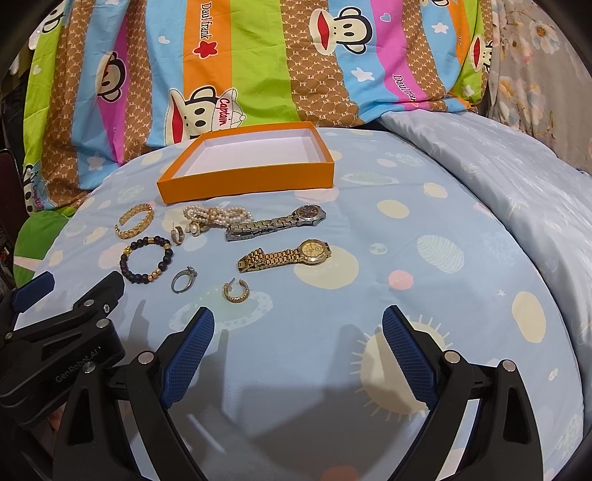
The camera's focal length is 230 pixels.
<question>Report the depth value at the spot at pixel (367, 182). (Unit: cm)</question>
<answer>26.5 centimeters</answer>
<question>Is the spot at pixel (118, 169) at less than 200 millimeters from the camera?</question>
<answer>no</answer>
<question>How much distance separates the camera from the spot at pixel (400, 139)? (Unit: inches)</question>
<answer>16.0 inches</answer>
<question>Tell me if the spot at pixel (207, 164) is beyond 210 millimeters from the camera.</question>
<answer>yes</answer>
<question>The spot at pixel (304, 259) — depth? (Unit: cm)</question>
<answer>17.6 centimeters</answer>
